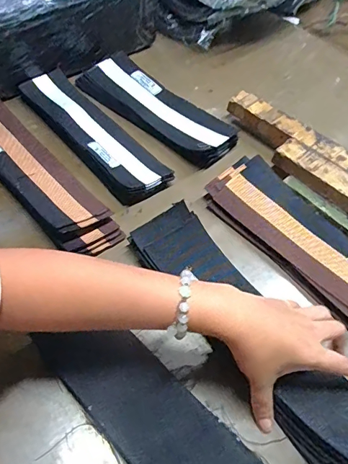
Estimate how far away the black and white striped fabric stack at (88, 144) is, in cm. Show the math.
Endpoints: (28, 80), (155, 194)
True size ≈ 25.9 cm
Size in pixels = √((155 − 28)² + (194 − 80)²) = 171 px
Focal length ≈ 410 px
Depth = focal length × true size / size in pixels = 410 × 25.9 / 171 = 62.1 cm
